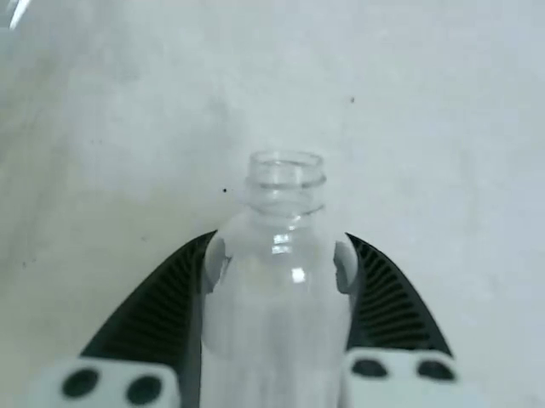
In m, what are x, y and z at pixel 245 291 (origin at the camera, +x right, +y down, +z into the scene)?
(-0.011, 0.030, 0.132)

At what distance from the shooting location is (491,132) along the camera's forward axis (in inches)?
5.52

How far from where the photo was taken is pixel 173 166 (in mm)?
131

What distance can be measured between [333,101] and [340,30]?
0.024 meters

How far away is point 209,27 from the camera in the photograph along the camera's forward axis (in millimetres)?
127

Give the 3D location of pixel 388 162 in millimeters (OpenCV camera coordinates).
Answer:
(39, -15, 138)

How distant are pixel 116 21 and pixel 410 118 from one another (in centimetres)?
10.4

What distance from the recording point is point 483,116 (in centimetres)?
13.9

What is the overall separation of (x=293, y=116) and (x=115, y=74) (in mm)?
60

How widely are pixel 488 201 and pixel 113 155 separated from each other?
135 millimetres

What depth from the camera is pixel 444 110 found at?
0.138 meters

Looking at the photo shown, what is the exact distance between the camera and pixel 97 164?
129 mm

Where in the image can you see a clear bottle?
[285,213]

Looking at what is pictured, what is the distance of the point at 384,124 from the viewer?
0.446 ft

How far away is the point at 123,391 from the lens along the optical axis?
0.072m
